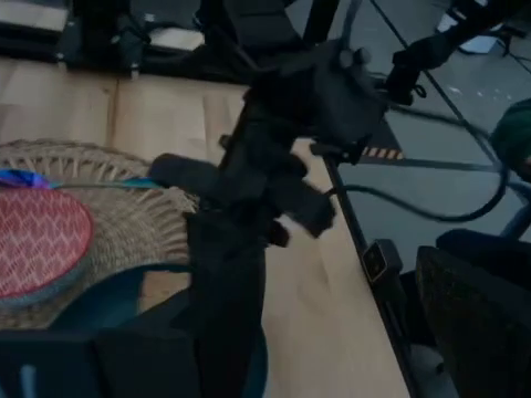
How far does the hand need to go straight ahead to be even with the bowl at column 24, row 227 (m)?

About 0.212 m.

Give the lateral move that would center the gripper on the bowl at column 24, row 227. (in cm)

28.6 cm to the left.

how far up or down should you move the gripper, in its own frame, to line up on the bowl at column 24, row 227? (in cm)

8.2 cm down.

